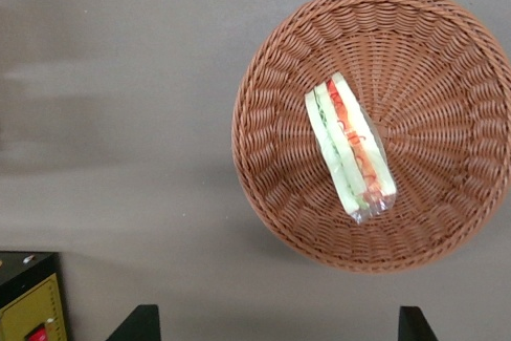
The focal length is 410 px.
Turned a quarter turn clockwise, would the sandwich seen at (351, 147) sit above the red button seen at (38, 340) in the picture? Answer: No
A graduated filter darkens the photo progressively toward its top edge. Which of the red button seen at (38, 340) or the sandwich seen at (351, 147) gets darkened more? Answer: The sandwich
From the camera's viewpoint, should the red button seen at (38, 340) be moved left or right to close the sideways gap to the sandwich seen at (351, 147)? Answer: Right
